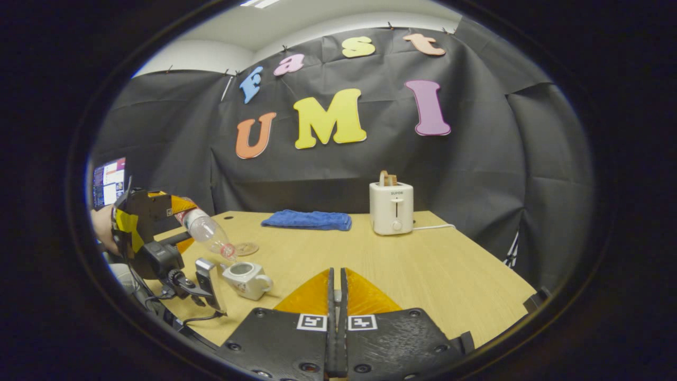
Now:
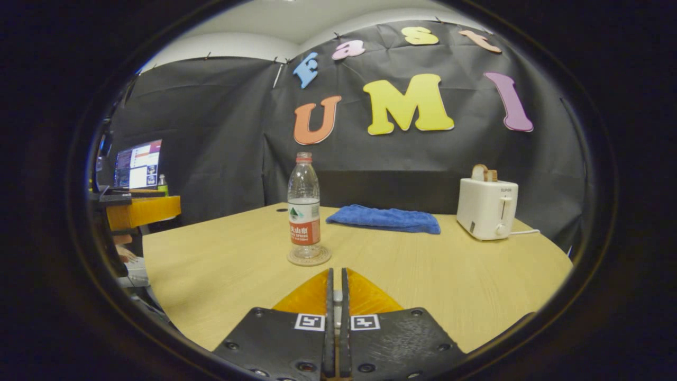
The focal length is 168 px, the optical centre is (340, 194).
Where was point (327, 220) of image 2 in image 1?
[261, 224]
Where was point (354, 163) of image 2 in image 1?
[283, 174]
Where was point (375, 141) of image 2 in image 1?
[301, 154]
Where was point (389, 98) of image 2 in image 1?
[313, 114]
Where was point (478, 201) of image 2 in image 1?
[374, 203]
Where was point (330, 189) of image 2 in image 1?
[267, 197]
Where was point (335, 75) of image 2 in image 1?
[273, 91]
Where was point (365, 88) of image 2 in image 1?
[295, 105]
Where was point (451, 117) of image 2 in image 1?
[365, 129]
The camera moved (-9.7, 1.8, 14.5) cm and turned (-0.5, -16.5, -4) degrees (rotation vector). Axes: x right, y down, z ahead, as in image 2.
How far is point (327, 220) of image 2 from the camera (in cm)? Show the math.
Same point in image 1: (261, 224)
Lens distortion: too large to triangulate
Depth ~ 55.7 cm
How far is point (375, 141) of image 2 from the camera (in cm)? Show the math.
Same point in image 1: (301, 154)
Lens distortion: too large to triangulate
Depth ~ 66.6 cm
